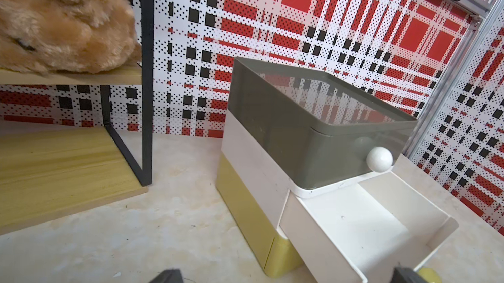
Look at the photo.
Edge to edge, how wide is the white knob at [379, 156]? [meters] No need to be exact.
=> 0.03 meters
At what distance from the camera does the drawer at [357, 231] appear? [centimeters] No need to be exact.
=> 30 centimeters
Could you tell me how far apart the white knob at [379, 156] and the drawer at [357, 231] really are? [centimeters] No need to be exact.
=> 11 centimeters
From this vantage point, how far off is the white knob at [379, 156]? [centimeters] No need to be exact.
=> 26 centimeters
